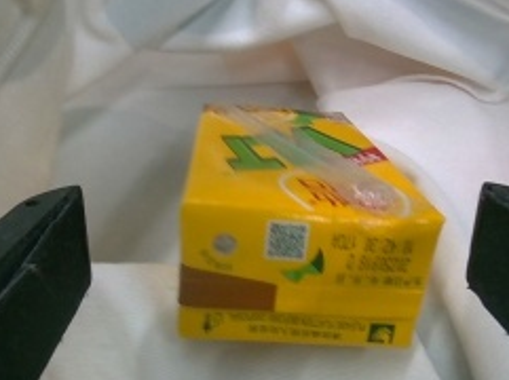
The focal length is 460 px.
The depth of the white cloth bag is 144 millimetres.
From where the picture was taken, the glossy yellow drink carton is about 113 millimetres away.
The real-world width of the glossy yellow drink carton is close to 57 millimetres.
